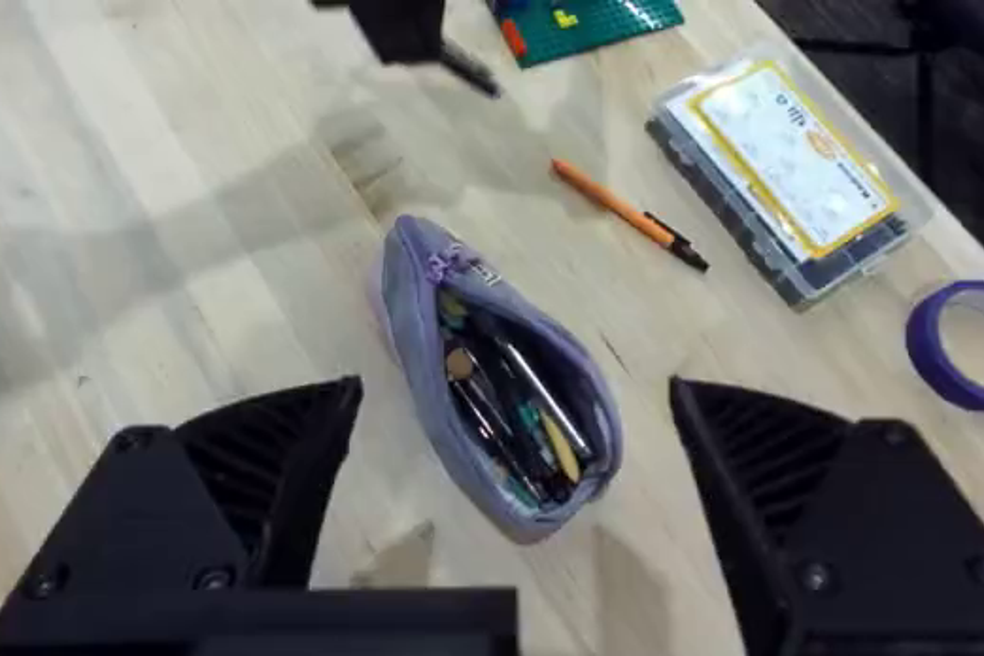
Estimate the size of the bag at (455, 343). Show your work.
Actual size: about 20.5 cm
Edge pixels: (380, 260), (594, 497)
Apparent size = sqrt((594 - 380)^2 + (497 - 260)^2) = 319 px
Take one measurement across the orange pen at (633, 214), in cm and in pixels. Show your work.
Actual size: about 14.4 cm
Edge pixels: (552, 160), (708, 265)
Apparent size = sqrt((708 - 552)^2 + (265 - 160)^2) = 188 px
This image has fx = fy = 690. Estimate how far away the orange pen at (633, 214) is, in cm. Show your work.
Distance = focal length * actual size / apparent size = 690 * 14.4 / 188 = 52.9 cm
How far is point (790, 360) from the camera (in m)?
0.51
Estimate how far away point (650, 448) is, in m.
0.47
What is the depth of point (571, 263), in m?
0.52
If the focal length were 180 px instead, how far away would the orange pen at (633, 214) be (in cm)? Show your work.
Distance = focal length * actual size / apparent size = 180 * 14.4 / 188 = 13.8 cm
